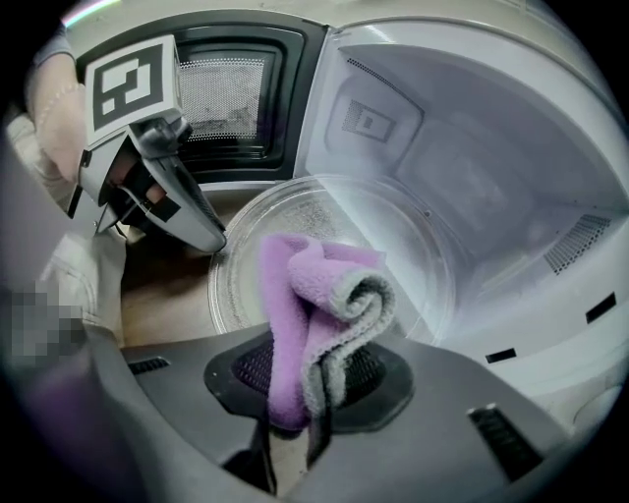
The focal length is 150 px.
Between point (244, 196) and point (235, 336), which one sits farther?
point (244, 196)

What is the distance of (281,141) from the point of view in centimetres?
18.5

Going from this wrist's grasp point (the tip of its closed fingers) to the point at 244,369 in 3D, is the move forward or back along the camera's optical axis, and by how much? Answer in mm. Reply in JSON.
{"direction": "back", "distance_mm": 50}

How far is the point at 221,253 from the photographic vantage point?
14.6 centimetres

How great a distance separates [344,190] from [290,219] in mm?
88

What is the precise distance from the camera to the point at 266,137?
0.594 feet

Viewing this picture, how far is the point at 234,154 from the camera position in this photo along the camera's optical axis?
0.596 ft

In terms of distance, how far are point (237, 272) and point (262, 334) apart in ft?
0.294

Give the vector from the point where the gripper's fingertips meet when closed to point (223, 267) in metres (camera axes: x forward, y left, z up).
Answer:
(0.034, 0.088, 0.034)

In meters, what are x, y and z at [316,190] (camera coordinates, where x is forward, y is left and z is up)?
(0.191, -0.003, 0.079)

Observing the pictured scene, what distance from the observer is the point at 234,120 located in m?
0.149

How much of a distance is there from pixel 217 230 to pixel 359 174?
285mm

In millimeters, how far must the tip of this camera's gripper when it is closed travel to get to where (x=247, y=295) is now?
66

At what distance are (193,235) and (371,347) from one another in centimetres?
15.5

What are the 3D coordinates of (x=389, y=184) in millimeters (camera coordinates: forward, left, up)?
(306, -172, 150)

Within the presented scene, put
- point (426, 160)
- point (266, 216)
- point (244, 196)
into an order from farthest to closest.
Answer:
point (426, 160), point (244, 196), point (266, 216)

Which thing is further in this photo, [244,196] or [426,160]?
[426,160]

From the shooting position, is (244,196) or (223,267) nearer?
(223,267)

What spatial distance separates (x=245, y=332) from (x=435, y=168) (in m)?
0.427

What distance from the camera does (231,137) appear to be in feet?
0.539

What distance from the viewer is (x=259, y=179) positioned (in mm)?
222

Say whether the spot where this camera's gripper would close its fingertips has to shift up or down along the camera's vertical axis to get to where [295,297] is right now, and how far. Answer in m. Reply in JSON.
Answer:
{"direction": "up", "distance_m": 0.024}

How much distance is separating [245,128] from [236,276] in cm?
19.9

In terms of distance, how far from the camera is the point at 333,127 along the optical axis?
20.8cm

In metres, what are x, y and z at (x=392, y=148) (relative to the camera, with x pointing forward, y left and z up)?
(0.286, -0.181, 0.234)

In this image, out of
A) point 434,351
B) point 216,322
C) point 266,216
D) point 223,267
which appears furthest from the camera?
point 266,216

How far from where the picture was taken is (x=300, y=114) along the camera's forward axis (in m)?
0.160
